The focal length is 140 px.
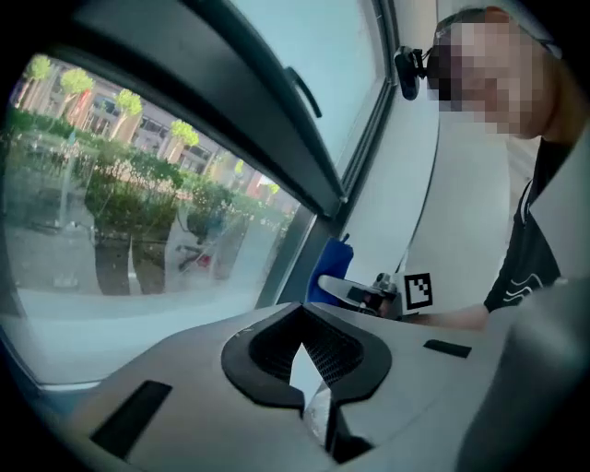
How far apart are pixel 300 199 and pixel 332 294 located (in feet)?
0.962

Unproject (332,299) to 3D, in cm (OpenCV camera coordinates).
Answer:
(5.8, 10.8, 22.2)

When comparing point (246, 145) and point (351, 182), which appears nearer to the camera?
point (246, 145)

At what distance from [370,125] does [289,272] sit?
0.727 m

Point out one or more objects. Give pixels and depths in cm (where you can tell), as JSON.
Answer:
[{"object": "window glass", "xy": [139, 213]}, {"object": "blue cloth", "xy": [331, 272], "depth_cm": 23.0}, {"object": "dark window handle", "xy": [304, 89]}]

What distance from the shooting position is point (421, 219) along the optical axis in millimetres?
422

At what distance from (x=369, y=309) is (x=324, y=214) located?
0.387 metres

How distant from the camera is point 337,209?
0.532m

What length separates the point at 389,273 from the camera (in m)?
0.452

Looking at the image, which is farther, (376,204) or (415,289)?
(376,204)

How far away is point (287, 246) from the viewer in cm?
59.4

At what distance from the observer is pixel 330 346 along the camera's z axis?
72mm

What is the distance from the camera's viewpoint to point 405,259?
43.4cm

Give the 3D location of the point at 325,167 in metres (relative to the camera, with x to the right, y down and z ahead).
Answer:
(0.066, -0.164, 0.312)

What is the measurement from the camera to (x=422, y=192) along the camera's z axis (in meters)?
0.422

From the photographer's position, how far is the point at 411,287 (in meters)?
0.167

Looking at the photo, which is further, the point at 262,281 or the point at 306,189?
the point at 262,281

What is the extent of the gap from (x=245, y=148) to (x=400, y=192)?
0.558m
